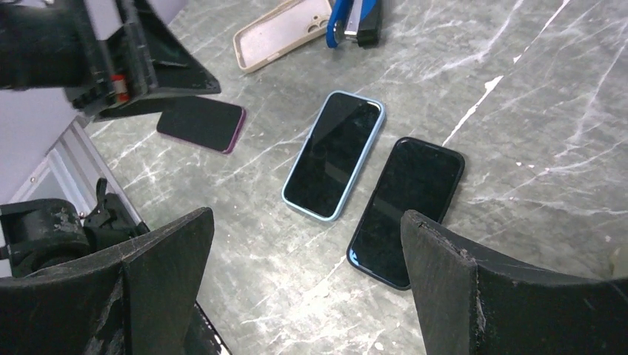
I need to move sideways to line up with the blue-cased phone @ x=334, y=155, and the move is 2.2 centimeters right.
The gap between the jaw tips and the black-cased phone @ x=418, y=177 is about 21.5 centimeters.
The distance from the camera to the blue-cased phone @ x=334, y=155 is 37.3 centimeters.
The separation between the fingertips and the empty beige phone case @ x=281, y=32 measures 38.6 centimeters.
